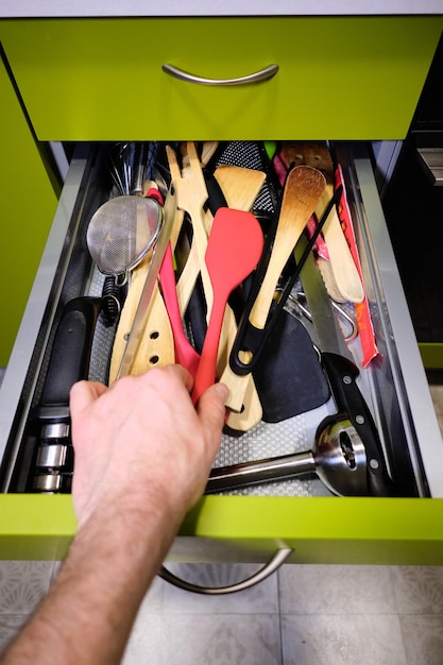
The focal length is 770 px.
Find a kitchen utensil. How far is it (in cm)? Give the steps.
Location: (194, 208)
Endpoints: (167, 147), (243, 425)
Size in pixels = √((243 - 167)² + (425 - 147)²) = 288 px
True size ≈ 27.5 cm
Depth = focal length · true size / size in pixels = 770 · 27.5 / 288 = 73.5 cm
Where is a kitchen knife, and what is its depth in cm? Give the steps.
Location: (344, 375)
Endpoints: (297, 243), (385, 494)
Size in pixels = √((385 - 297)² + (494 - 243)²) = 266 px
True size ≈ 22.8 cm
Depth = focal length · true size / size in pixels = 770 · 22.8 / 266 = 66.0 cm
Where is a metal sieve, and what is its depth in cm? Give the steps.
Location: (123, 233)
Endpoints: (98, 267), (150, 199)
Size in pixels = √((150 - 98)² + (267 - 199)²) = 86 px
True size ≈ 7.9 cm
Depth = focal length · true size / size in pixels = 770 · 7.9 / 86 = 70.7 cm
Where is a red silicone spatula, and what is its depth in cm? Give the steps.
Location: (224, 278)
Endpoints: (194, 402), (239, 210)
Size in pixels = √((239 - 194)² + (402 - 210)²) = 197 px
True size ≈ 17.3 cm
Depth = focal length · true size / size in pixels = 770 · 17.3 / 197 = 67.6 cm
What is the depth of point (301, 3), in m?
0.60
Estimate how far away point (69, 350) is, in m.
0.64
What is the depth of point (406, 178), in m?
0.75
